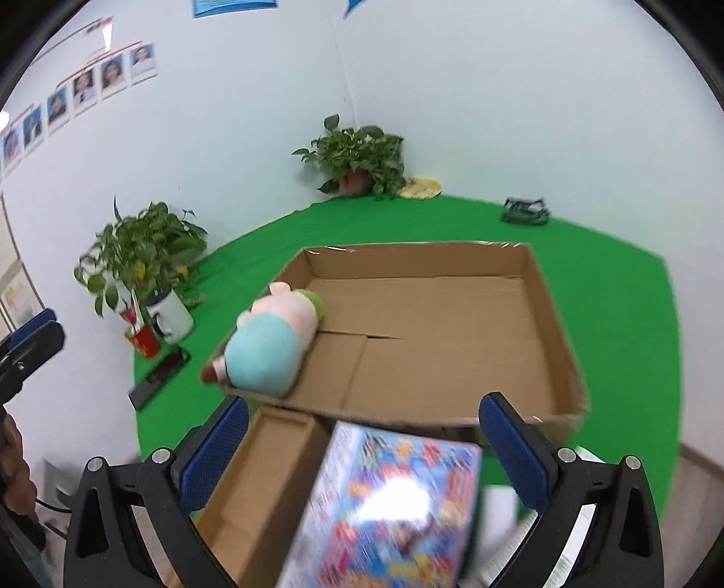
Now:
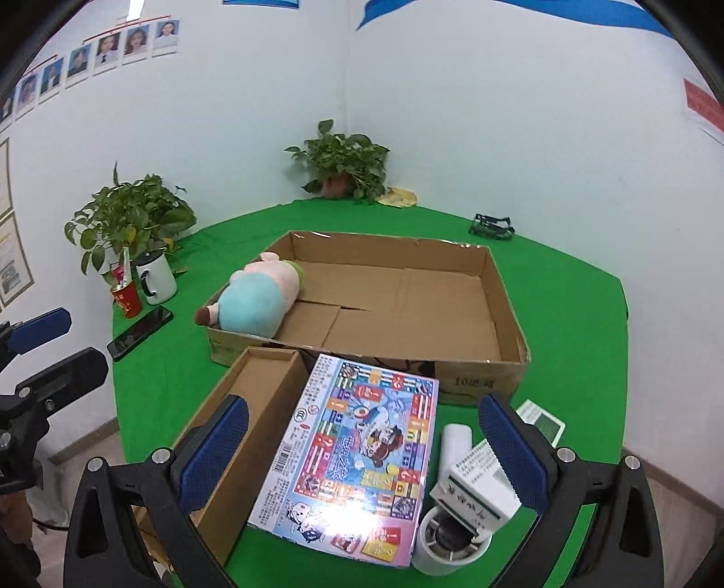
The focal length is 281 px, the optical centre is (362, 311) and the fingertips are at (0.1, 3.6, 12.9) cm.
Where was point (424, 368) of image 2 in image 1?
[463, 434]
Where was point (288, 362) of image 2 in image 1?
[305, 427]
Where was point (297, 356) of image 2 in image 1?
[314, 421]
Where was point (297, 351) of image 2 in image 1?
[312, 416]
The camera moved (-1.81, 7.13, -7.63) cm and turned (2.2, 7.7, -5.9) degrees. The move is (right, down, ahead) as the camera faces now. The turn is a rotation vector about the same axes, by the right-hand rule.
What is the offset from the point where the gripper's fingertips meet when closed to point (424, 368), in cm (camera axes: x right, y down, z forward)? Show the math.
In image 1: (463, 434)
Lens distortion: too large to triangulate
Depth ≈ 37.3 cm
Right of the camera ≈ 8.5 cm
Down from the camera ≈ 7.8 cm
From the fingertips = (right, down, depth) - fingertips = (8.5, 7.8, 37.3) - (0.1, 3.6, 12.9) = (8.4, 4.2, 24.4) cm
Between the fingers? no
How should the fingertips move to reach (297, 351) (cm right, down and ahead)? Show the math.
In image 1: (312, 416)
Lens distortion: small
Without the rotation = (312, 416) rotated by (-2.2, -7.7, 5.9) degrees = (259, 425)
Disparity in y = 425 - 351 = 74 px
Pixels from centre = 425 - 311 = 114 px
Depth = (focal length × move down - pixels from centre × move ahead) / disparity = (281 × 7.13 - 114 × (-7.63)) / 74 = (2003.53 - (-869.82)) / 74 = 2873.35 / 74 = 38.8 cm
Right of the camera ≈ -9.2 cm
Down from the camera ≈ 5.6 cm
From the fingertips = (right, down, depth) - fingertips = (-9.2, 5.6, 38.8) - (0.1, 3.6, 12.9) = (-9.3, 2.0, 25.9) cm
Between the fingers? no
